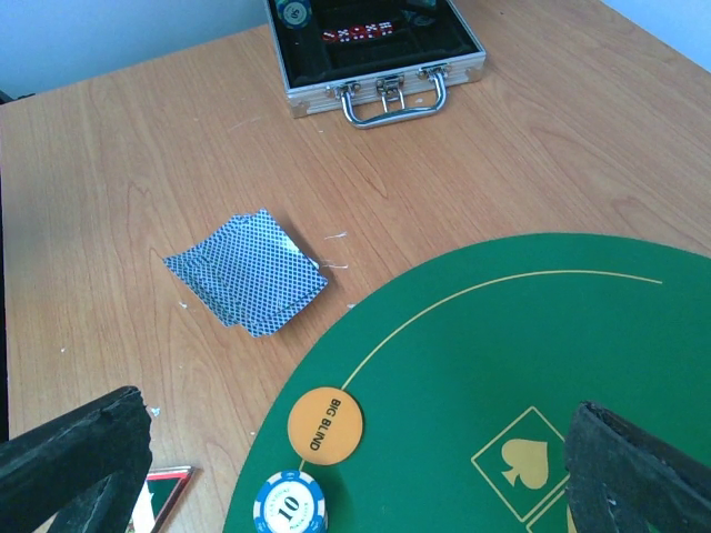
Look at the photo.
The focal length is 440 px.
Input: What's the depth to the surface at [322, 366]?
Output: 306 millimeters
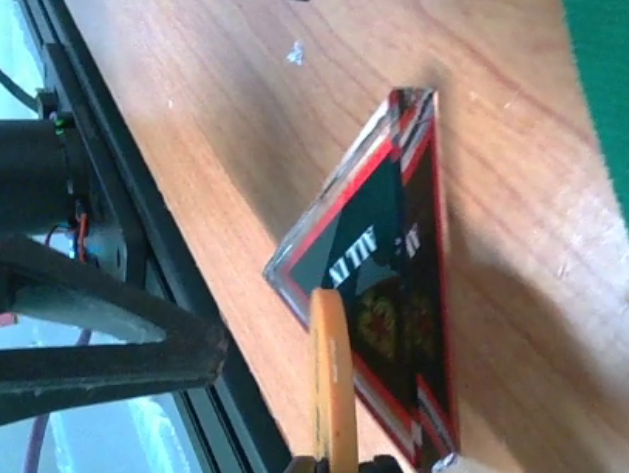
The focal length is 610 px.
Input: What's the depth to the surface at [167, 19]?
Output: 221 millimeters
